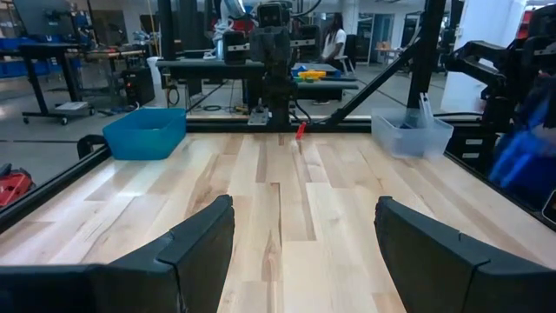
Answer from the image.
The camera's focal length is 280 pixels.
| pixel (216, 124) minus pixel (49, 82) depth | -3.566 m |
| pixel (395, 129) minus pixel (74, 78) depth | -3.324 m |
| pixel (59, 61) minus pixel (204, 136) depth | 2.960 m |
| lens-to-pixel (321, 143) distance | 0.674 m |
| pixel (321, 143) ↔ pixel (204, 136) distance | 0.294 m |
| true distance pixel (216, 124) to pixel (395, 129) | 0.450 m |
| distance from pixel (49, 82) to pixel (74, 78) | 0.827 m |
